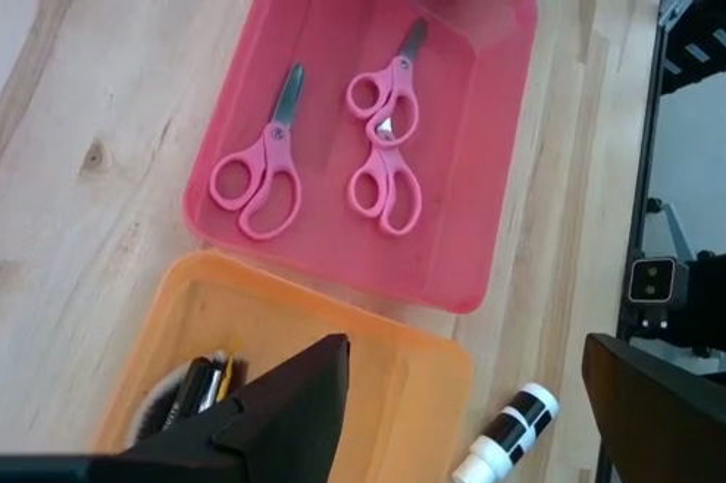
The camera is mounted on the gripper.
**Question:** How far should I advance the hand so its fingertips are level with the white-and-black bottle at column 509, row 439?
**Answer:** 7.7 inches

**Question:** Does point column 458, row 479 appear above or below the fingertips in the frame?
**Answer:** Below

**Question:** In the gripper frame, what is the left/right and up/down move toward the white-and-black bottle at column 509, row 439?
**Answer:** Right: 2.0 inches, down: 7.4 inches

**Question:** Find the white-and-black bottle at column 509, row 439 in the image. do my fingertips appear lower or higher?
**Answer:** Higher

